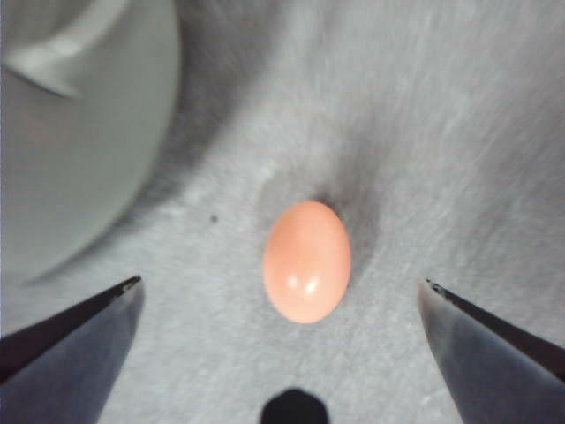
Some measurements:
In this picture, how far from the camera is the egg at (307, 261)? It's roughly 18.2 centimetres from the lens.
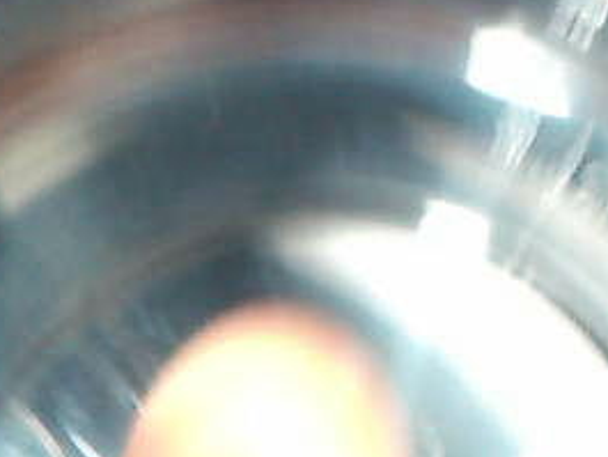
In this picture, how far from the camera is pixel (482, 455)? It's roughly 19.0 centimetres from the lens.
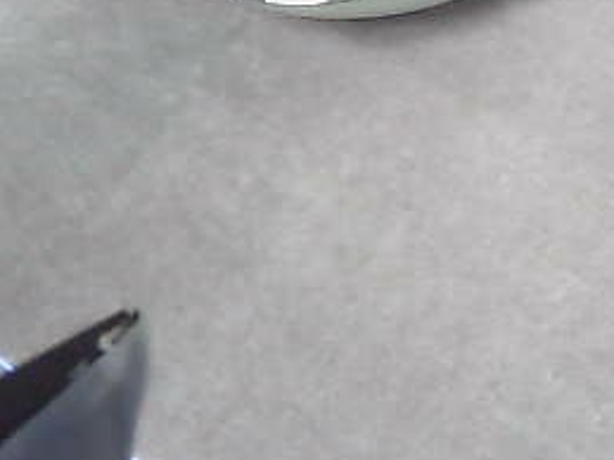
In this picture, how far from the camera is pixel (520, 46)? It's roughly 41.2 centimetres from the lens.
